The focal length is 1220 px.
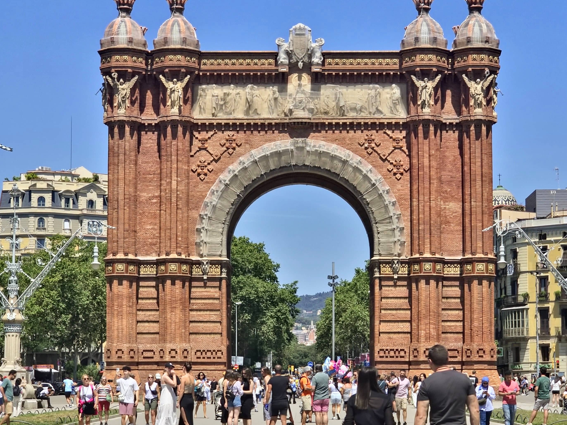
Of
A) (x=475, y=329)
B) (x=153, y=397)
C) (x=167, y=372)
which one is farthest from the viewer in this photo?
(x=475, y=329)

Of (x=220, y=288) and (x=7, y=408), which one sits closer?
(x=7, y=408)

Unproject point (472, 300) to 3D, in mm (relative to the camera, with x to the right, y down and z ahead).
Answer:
(7801, 3632, 50246)

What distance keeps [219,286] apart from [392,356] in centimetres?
777

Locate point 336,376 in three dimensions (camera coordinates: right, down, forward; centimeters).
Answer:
(194, 598, 4426)

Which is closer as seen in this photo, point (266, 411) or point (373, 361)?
point (266, 411)

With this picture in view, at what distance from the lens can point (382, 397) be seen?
13647 mm

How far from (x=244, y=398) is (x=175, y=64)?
2277 cm

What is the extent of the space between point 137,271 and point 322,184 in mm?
9063

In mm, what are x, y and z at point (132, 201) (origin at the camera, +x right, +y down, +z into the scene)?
(-6295, -439, 50922)

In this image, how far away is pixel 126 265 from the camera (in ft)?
166

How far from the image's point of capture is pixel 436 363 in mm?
13077

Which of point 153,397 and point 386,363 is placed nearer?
point 153,397

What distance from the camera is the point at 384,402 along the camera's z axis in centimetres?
1356

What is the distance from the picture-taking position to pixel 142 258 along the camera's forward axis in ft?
167

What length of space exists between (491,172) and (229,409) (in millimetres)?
23793

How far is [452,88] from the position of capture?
5150 cm

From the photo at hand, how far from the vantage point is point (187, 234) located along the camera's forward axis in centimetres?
5112

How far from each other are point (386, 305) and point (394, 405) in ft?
45.0

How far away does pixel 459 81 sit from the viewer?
51.3 metres

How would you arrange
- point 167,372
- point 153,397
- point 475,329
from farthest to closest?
point 475,329 > point 153,397 > point 167,372

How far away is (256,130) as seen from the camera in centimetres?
5165

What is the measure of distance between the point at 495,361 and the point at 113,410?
51.3 ft
